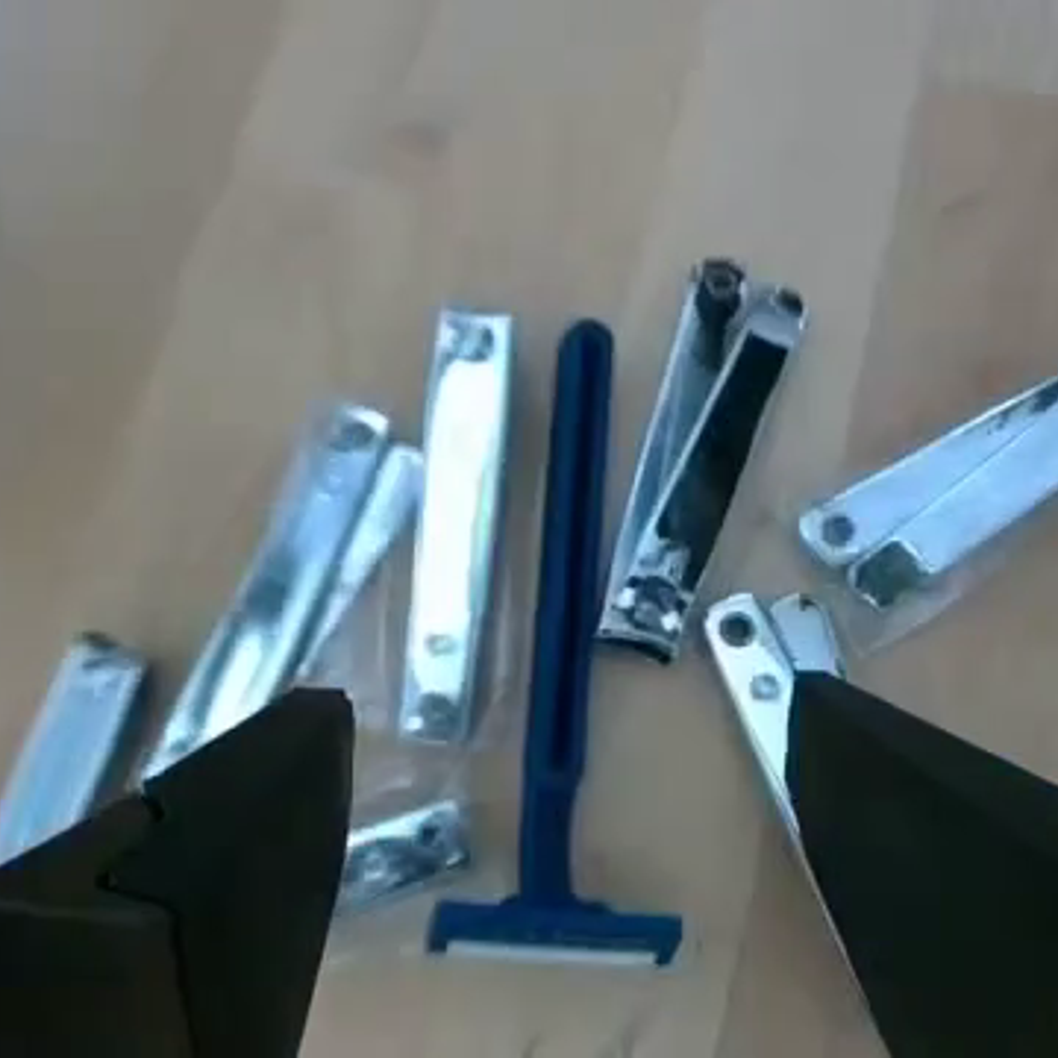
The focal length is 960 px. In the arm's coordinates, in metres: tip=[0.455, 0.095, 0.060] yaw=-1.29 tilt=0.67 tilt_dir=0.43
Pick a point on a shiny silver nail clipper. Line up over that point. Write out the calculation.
Shiny silver nail clipper: at (742, 312)
Going straight down, the gripper lands at: (579, 750)
Gap right in the picture ≈ 0.033 m
Gap up in the picture ≈ 0.080 m
Picture right, in the arm's axes = (cos(yaw), sin(yaw)) = (cos(-1.29), sin(-1.29)) = (0.277, -0.961)
Picture up, in the arm's axes = (-sin(yaw), cos(yaw)) = (0.961, 0.277)
Move = gap right × picture right + gap up × picture up = 0.033 × (0.277, -0.961) + 0.080 × (0.961, 0.277) = (0.086, -0.010) m
New position = tip + move = (0.455, 0.095) + (0.086, -0.010) = (0.541, 0.085) m
Distance to move = √(0.086² + (-0.010)²) = 0.087 m
Lined up before moving (within 0.02 m)? 0.087 ≥ 0.02, so no
